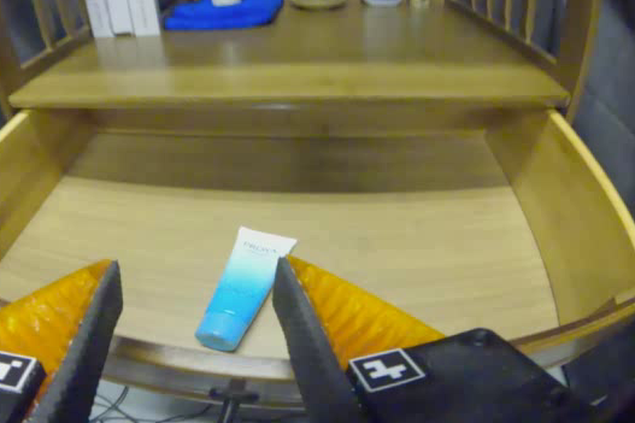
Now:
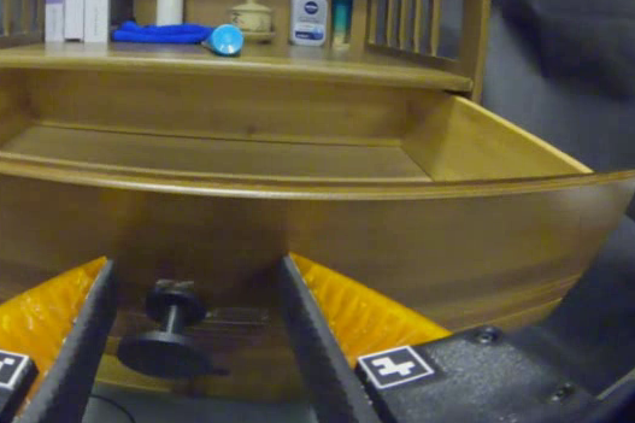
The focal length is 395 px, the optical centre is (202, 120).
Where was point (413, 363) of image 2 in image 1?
on the gripper
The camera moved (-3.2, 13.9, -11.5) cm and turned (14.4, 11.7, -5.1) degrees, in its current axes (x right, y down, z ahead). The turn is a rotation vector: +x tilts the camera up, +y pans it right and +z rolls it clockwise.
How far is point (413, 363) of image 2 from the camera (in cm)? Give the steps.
Match in image 1: it moves with the camera, so can't triangulate
Depth by eye ~ 6.1 cm
